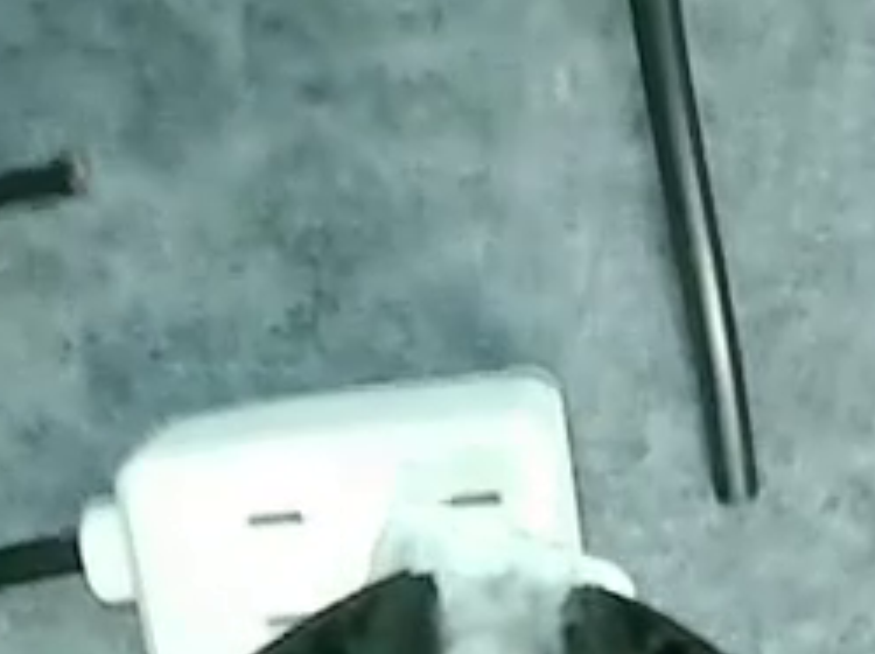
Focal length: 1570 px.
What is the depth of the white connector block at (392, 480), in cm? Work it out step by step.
Physical size ≈ 5.9 cm
Opposite edges: (93, 587), (565, 419)
Size in pixels = √((565 - 93)² + (587 - 419)²) = 501 px
Depth = focal length × physical size / size in pixels = 1570 × 5.9 / 501 = 18.5 cm
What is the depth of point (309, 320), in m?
0.184
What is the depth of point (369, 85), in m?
0.177
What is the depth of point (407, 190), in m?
0.179
